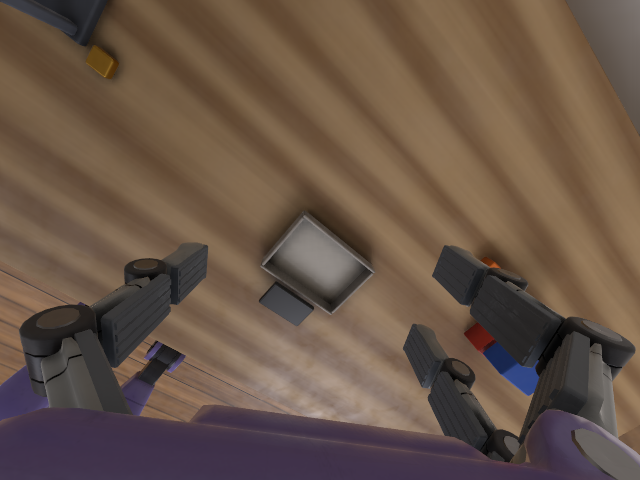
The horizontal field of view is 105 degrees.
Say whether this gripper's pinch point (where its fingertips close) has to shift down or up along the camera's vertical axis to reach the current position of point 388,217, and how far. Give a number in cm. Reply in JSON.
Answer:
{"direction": "up", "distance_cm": 4.7}

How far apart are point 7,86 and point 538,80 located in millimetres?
437

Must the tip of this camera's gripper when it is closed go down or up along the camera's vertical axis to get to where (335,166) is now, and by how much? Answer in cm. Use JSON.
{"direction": "up", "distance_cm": 9.3}

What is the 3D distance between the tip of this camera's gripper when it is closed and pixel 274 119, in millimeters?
150

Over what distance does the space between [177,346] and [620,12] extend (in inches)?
29.07

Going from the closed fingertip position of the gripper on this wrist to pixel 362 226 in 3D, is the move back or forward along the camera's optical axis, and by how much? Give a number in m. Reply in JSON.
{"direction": "forward", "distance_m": 0.109}

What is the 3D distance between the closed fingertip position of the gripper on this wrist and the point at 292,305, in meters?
0.12

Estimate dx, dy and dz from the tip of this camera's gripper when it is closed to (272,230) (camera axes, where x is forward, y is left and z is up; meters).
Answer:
(0.104, 0.047, 0.034)

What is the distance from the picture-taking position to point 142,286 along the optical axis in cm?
9.1

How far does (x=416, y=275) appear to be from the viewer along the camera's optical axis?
10.99 inches

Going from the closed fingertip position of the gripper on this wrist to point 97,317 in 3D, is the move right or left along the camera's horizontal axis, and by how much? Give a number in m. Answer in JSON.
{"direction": "left", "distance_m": 0.071}

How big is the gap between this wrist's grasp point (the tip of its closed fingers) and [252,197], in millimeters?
129

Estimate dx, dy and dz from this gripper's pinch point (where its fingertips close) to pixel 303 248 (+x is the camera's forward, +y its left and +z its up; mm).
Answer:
(110, 16, 15)

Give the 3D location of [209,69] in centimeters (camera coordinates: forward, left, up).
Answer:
(19.7, 8.9, 13.7)

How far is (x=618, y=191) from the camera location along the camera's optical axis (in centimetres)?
25.7

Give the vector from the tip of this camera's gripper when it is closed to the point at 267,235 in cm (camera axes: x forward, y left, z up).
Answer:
(10.6, 5.3, 2.9)

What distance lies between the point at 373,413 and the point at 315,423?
40.3 centimetres

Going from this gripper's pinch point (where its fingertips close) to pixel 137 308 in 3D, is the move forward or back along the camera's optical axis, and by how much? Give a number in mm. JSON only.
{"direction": "back", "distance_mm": 61}

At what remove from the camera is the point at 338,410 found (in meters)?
0.35

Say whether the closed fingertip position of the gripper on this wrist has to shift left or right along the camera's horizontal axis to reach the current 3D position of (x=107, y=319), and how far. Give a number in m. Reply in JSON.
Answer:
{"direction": "left", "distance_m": 0.063}
